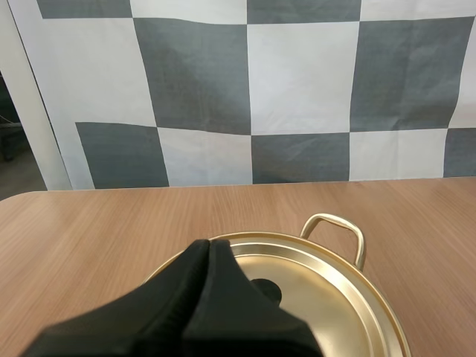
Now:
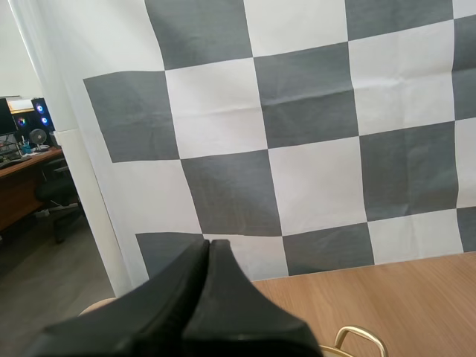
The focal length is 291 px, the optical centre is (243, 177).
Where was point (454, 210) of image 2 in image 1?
[445, 129]
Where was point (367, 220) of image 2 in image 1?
[350, 130]
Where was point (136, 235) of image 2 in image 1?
[76, 124]
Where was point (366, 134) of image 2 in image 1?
[368, 20]
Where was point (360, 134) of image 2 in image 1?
[361, 19]
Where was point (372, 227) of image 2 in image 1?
[353, 138]
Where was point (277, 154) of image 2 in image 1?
[258, 32]
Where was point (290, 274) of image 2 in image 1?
[254, 182]
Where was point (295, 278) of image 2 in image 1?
[260, 187]
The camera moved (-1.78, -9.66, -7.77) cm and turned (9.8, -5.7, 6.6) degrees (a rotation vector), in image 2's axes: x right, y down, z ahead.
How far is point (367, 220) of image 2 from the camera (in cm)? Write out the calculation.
Same point in image 1: (350, 130)
Lens distortion: small
Corrected for the turn = (350, 130) rotated by (-9.8, 5.7, -6.6) degrees = (379, 165)
Parallax in y = 165 - 220 = -55 px
Pixels from centre = 165 - 177 = -12 px
Depth = (focal length × move down - pixels from centre × move ahead) / parallax = (291 × (-9.66) - (-12) × (-7.77)) / (-55) = (-2811.06 - 93.24) / (-55) = -2904.3 / (-55) = 52.8 cm
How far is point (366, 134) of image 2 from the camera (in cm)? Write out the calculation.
Same point in image 1: (368, 20)
Lens distortion: small
Corrected for the turn = (368, 20) rotated by (-9.8, 5.7, -6.6) degrees = (377, 60)
Parallax in y = 60 - 134 = -74 px
Pixels from centre = 60 - 177 = -117 px
Depth = (focal length × move down - pixels from centre × move ahead) / parallax = (291 × (-9.66) - (-117) × (-7.77)) / (-74) = (-2811.06 - 909.09) / (-74) = -3720.15 / (-74) = 50.3 cm
